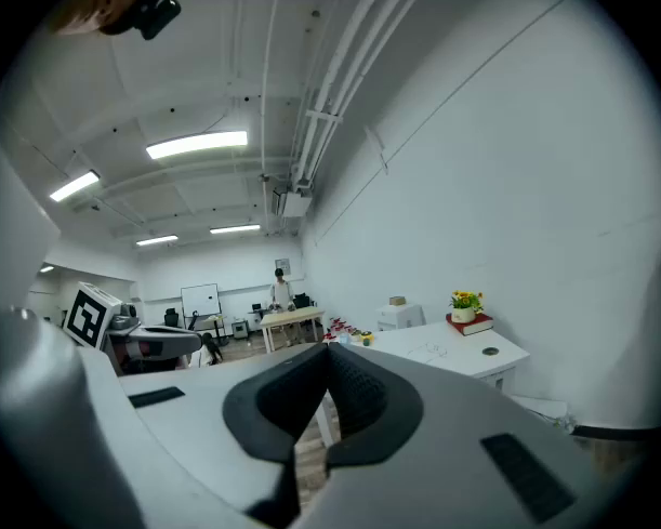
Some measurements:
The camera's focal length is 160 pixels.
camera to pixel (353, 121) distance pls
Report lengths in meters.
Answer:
1.732 m
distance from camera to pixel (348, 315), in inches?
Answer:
110.5 in
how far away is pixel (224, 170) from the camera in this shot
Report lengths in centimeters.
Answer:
251.0 cm
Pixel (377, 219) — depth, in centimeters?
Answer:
173.6 cm
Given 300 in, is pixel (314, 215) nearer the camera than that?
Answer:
yes
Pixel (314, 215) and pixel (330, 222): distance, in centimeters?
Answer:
101.8 cm
